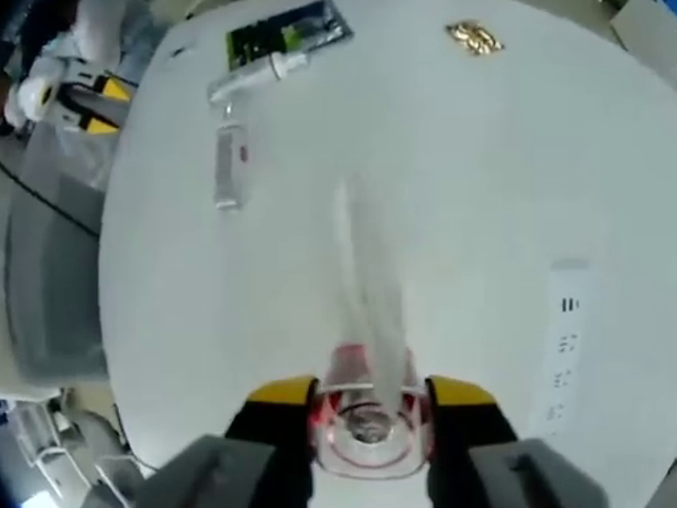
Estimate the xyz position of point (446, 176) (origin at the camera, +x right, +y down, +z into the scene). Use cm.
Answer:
(9.9, -7.3, 23.6)

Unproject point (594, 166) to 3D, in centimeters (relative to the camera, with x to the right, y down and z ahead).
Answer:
(30.0, -10.7, 21.1)

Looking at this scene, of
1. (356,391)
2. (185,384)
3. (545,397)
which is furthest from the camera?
(185,384)

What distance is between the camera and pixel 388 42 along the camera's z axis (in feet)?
0.835

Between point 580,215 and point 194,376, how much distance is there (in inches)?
18.10

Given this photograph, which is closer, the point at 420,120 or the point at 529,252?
the point at 529,252

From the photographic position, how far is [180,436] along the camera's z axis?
0.849 feet

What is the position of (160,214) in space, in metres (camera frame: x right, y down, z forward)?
(-0.211, -0.046, 0.275)

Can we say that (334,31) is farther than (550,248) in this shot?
Yes

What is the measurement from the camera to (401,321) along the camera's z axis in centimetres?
23.2

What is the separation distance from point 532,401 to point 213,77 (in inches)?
21.30

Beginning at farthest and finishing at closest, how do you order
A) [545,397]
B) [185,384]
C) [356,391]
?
[185,384] → [545,397] → [356,391]

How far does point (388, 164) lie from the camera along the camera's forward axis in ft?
0.799

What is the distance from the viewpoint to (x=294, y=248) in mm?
249

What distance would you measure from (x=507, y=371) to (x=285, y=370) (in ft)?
0.704

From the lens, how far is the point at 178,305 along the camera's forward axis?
264 millimetres

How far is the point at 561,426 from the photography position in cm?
19.6

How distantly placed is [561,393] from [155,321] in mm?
471

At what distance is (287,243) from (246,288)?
5.9cm

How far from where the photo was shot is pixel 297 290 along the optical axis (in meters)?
0.246

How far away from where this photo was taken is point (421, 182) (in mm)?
238

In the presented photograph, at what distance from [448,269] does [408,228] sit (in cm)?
5.1

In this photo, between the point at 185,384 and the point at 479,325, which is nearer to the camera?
the point at 479,325
